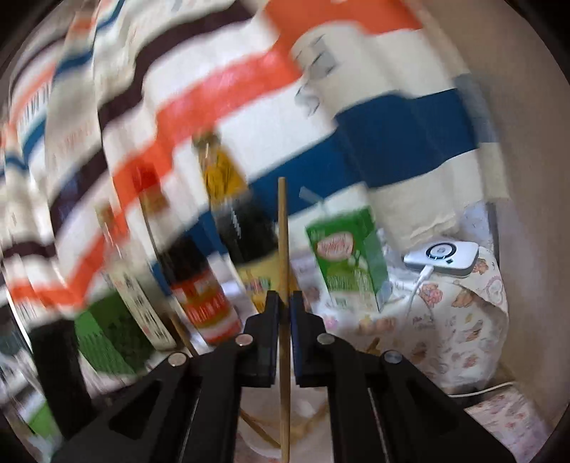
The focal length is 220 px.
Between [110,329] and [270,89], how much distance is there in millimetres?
386

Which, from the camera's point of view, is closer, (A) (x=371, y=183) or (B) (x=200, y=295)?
(A) (x=371, y=183)

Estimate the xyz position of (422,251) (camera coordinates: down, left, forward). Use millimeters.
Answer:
(14, -178, 239)

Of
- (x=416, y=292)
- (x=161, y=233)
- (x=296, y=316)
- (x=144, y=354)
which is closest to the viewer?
(x=296, y=316)

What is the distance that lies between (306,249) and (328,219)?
0.211ft

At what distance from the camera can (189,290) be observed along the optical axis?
0.780 ft

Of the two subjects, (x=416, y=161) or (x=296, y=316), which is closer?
(x=296, y=316)

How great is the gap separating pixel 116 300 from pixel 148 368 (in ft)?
0.387

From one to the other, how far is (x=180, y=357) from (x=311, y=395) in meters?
0.197

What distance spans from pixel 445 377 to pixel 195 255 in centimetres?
37.9

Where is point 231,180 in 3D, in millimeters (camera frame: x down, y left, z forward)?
(-57, 50, 198)

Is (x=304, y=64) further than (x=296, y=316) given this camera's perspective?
Yes

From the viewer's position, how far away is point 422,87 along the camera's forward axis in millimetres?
129

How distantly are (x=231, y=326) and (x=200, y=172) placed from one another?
194 millimetres

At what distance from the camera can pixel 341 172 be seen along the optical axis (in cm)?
22.7

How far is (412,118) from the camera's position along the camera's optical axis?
11.9 centimetres

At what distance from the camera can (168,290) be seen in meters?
0.284

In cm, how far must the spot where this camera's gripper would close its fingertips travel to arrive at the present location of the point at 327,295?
16.2

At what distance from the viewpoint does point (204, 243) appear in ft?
0.866

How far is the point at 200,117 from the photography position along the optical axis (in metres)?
0.205

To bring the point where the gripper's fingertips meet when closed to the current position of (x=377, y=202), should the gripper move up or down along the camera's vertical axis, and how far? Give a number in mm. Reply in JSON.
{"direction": "up", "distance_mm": 65}

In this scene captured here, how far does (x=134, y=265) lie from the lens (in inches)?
9.83

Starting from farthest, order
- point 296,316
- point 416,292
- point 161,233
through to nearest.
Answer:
point 161,233 → point 416,292 → point 296,316

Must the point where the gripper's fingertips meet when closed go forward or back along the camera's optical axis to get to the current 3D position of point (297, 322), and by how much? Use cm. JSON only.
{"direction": "back", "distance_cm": 4.1}

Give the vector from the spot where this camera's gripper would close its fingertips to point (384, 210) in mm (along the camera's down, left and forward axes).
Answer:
(-59, -76, 22)

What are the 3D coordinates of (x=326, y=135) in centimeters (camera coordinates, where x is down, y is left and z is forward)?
(-11.6, -4.8, 21.7)

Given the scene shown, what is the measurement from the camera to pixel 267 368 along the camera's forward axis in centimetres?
6.6
